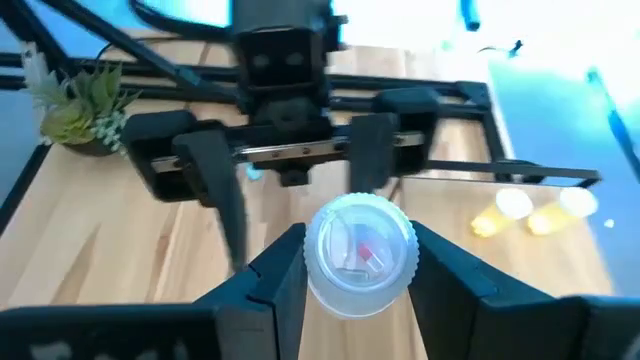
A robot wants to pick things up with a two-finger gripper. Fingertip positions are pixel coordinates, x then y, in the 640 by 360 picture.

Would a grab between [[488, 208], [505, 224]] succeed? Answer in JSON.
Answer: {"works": false, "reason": "too_narrow"}

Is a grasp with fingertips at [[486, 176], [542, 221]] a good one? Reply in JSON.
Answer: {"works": false, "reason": "slips"}

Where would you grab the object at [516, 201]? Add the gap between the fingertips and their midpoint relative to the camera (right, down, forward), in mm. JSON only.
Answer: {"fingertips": [[477, 196], [517, 236]], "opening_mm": 49, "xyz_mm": [158, 33, 301]}

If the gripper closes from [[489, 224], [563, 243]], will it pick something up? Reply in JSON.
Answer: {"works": false, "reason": "slips"}

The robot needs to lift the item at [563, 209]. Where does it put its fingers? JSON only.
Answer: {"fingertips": [[539, 188], [583, 237]]}

